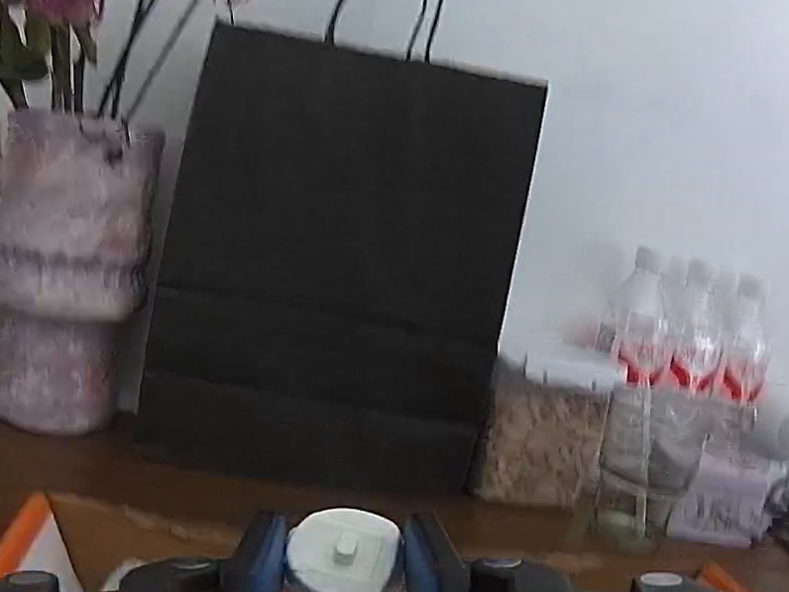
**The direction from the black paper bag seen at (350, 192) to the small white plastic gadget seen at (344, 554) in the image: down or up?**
Down.

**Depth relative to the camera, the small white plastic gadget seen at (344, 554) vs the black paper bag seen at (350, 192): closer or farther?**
Closer.

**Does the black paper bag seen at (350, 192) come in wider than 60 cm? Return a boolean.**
False

